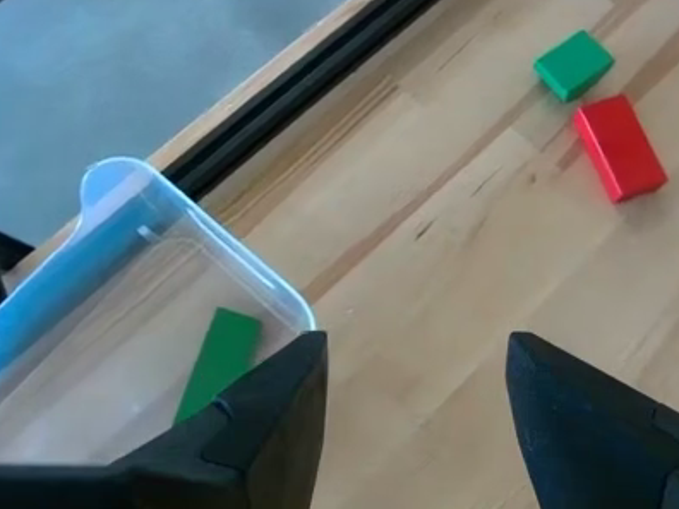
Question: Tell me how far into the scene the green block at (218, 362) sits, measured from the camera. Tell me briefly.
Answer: Seen from the camera, the green block at (218, 362) lies at a depth of 29.8 centimetres.

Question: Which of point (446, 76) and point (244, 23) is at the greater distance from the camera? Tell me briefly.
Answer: As for point (446, 76) and point (244, 23), the farther away is point (244, 23).

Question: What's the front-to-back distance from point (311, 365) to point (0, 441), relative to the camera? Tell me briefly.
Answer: The range offset of point (0, 441) beyond point (311, 365) is 22.5 centimetres.

